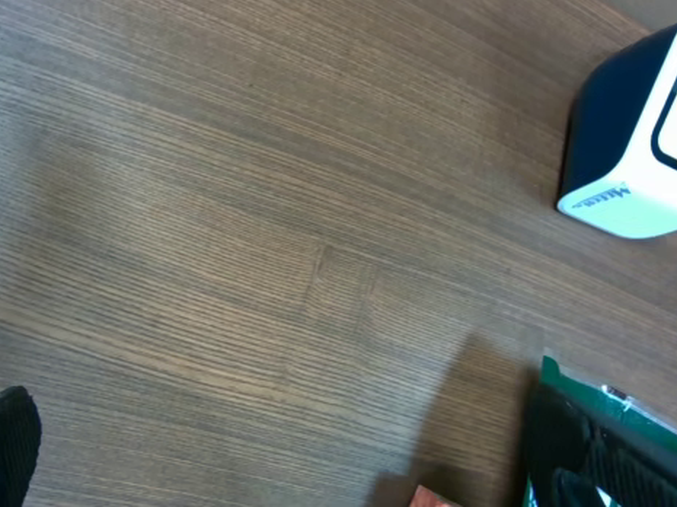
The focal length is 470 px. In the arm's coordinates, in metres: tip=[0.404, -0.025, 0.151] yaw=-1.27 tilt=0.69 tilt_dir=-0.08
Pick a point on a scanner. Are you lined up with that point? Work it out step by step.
Scanner: pixel (668, 128)
Spot straight below the gripper: (190, 359)
Error right in the image ≈ 0.274 m
Error up in the image ≈ 0.137 m
Image right, in the arm's axes = (cos(yaw), sin(yaw)) = (cos(-1.27), sin(-1.27)) = (0.296, -0.955)
Image up, in the arm's axes = (-sin(yaw), cos(yaw)) = (0.955, 0.296)
Move = error right · image right + error up · image up = 0.274 · (0.296, -0.955) + 0.137 · (0.955, 0.296) = (0.212, -0.221) m
Target = tip + move = (0.404, -0.025) + (0.212, -0.221) = (0.616, -0.246) m
Distance to move = √(0.212² + (-0.221)²) = 0.306 m
Lined up (within 0.02 m)? 0.306 ≥ 0.02, so no
